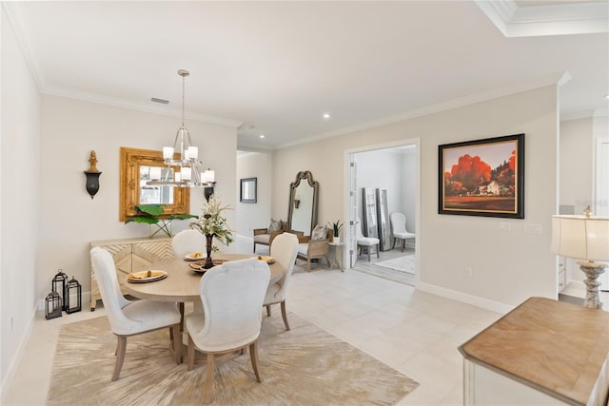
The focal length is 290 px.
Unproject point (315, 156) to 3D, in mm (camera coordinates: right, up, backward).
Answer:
(237, 1010, -6379)

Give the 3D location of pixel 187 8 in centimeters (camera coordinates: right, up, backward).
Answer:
(-83, 139, -210)

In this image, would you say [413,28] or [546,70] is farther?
[546,70]

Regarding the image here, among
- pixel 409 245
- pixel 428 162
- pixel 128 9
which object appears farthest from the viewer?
pixel 409 245

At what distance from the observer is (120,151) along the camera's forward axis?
13.5 feet

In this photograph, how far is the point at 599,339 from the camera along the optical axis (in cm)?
121

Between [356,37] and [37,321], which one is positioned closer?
[356,37]

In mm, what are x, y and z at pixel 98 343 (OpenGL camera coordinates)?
(-1960, -1340, -2803)

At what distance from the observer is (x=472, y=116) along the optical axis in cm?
385

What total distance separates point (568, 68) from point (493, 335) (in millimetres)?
3242

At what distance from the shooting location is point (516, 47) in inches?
102

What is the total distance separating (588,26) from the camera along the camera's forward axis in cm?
235

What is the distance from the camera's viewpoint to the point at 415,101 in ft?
13.3

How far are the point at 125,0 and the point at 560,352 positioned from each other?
309 centimetres

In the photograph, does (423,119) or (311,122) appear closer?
(423,119)

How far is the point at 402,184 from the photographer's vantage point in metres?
8.43

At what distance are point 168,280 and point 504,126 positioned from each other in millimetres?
4028

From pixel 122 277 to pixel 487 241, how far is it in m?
4.67

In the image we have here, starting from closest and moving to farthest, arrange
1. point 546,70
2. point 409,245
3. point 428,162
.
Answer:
point 546,70 → point 428,162 → point 409,245

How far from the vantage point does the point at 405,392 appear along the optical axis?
213 centimetres

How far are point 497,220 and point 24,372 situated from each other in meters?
4.92

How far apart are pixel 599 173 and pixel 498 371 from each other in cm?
512

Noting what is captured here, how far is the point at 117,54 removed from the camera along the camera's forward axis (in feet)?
9.12
